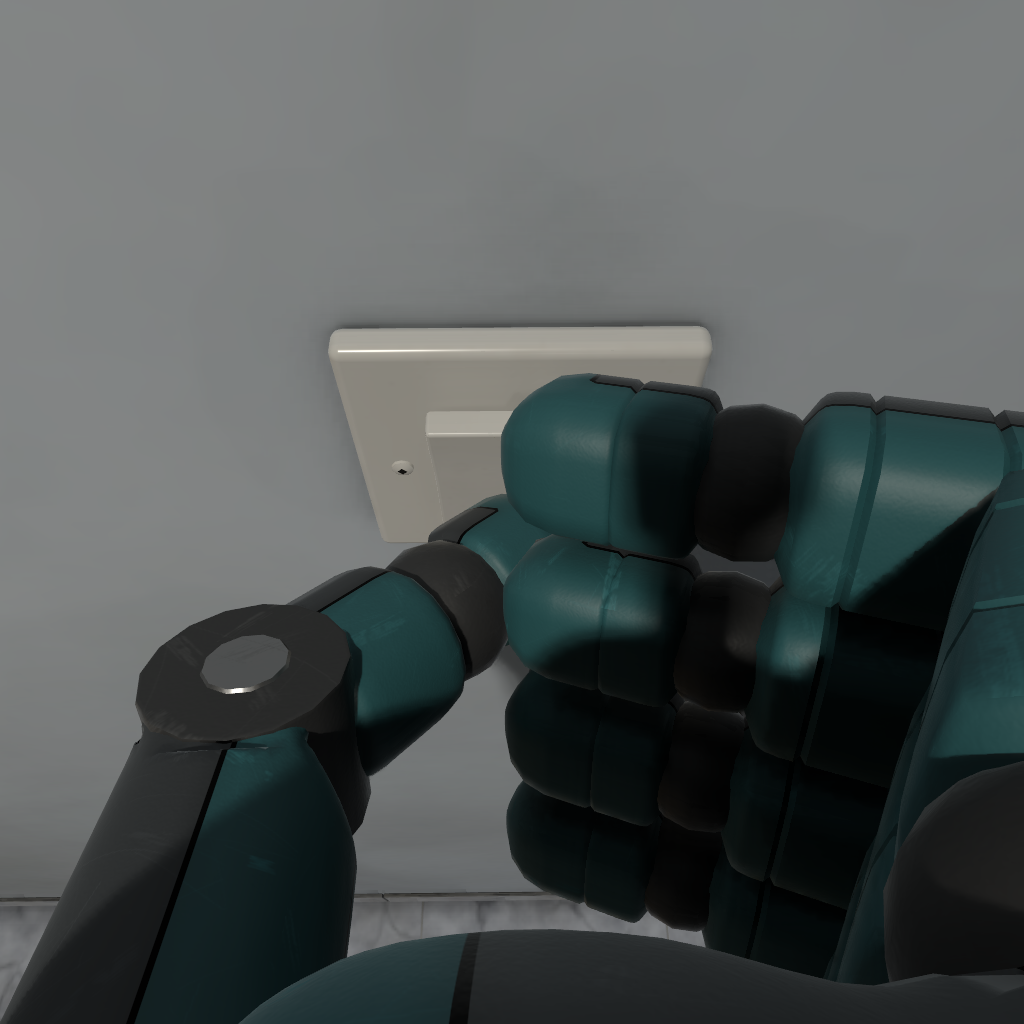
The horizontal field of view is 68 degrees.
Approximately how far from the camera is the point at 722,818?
0.417ft

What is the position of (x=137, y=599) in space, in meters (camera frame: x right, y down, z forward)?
(-0.143, 0.033, 0.289)

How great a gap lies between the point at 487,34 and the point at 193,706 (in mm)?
111

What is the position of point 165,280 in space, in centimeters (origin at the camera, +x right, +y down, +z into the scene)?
(-7.3, -4.9, 15.9)

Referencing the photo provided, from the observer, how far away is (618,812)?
135mm

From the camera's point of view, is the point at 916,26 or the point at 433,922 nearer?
the point at 916,26

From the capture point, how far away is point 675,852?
14.2cm

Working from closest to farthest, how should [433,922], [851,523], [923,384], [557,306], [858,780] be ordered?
1. [851,523]
2. [858,780]
3. [557,306]
4. [923,384]
5. [433,922]

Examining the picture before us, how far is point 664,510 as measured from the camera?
103 millimetres

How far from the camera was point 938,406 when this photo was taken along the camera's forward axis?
0.326ft

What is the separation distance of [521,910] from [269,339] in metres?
1.283

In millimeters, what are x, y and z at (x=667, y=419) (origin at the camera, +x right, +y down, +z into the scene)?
(21, -12, 102)

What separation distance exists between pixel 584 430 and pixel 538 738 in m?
0.060

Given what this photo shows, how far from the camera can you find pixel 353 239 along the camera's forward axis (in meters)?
0.151

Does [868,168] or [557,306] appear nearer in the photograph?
[868,168]

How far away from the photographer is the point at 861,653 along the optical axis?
10.3 centimetres

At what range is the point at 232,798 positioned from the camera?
93mm

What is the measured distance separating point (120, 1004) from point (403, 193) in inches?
5.07

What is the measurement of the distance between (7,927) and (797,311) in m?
1.565

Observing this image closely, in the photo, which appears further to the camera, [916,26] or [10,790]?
[10,790]

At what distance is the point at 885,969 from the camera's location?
69mm

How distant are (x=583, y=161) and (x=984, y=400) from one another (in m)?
0.128

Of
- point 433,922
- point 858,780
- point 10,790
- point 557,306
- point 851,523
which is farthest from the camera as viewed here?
point 433,922
